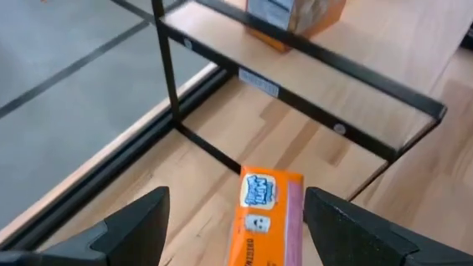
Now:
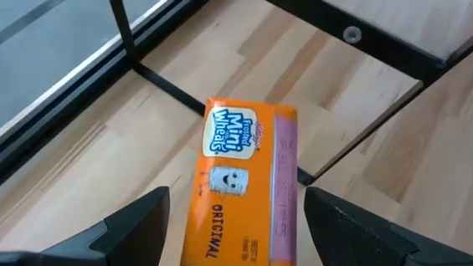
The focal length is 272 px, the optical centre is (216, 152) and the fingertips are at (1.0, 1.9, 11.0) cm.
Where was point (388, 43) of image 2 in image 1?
[364, 136]
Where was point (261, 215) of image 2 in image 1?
[278, 246]
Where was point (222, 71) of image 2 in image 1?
[246, 131]
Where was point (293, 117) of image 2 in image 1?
[300, 182]
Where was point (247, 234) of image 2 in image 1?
[269, 259]
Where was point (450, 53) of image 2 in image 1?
[401, 146]
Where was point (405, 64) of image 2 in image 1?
[377, 149]
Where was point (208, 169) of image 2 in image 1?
[244, 215]
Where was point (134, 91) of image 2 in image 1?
[176, 146]
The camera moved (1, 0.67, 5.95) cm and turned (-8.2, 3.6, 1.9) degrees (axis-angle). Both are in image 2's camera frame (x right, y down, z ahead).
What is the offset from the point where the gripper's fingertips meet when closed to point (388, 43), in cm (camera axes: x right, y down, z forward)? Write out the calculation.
Same point in image 1: (364, 136)
Lens distortion: small
With the camera's turn undone = (364, 136) rotated by (8.2, -3.6, -1.9) degrees = (344, 93)
Disparity in y = 93 - 43 = 50 px
Pixels from centre = 93 - 152 = -59 px
Depth = (focal length * move down - pixels from centre * move ahead) / disparity = (272 * 0.67 - (-59) * 5.95) / 50 = (182.24 - (-351.05)) / 50 = 533.29 / 50 = 10.7 cm
Right of the camera ≈ 6.9 cm
Down from the camera ≈ -4.4 cm
From the fingertips = (right, down, depth) - fingertips = (6.9, -4.4, 10.7) - (1.0, 1.9, 11.0) = (5.9, -6.3, -0.3) cm
Would the fingertips close on that exact spot? no
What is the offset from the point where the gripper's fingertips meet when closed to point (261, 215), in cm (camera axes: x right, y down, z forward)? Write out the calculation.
Same point in image 1: (278, 246)
Lens distortion: small
With the camera's turn undone = (278, 246) rotated by (8.2, -3.6, -1.9) degrees = (261, 202)
Disparity in y = 202 - 215 = -13 px
Pixels from centre = 202 - 152 = 50 px
Depth = (focal length * move down - pixels from centre * move ahead) / disparity = (272 * 0.67 - 50 * 5.95) / (-13) = (182.24 - 297.5) / (-13) = -115.26 / (-13) = 8.9 cm
Right of the camera = (x - centre x) * depth / focal length = (261 - 216) * 8.9 / 272 = 1.5 cm
Down from the camera = (y - centre y) * depth / focal length = (215 - 152) * 8.9 / 272 = 2.1 cm
From the fingertips = (right, down, depth) - fingertips = (1.5, 2.1, 8.9) - (1.0, 1.9, 11.0) = (0.5, 0.2, -2.1) cm
Would the fingertips close on that exact spot? yes
